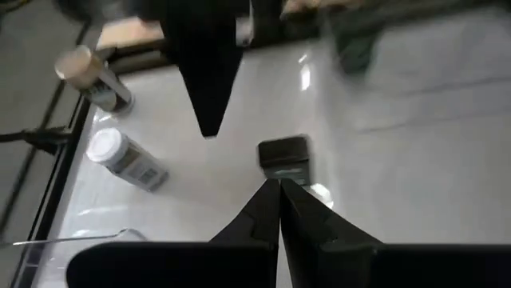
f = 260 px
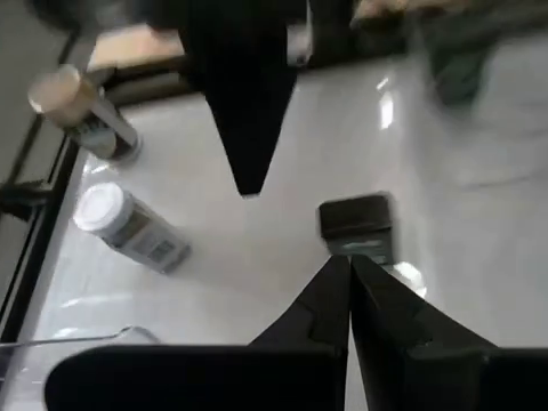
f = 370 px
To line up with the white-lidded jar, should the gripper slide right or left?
left
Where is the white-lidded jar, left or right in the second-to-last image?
left
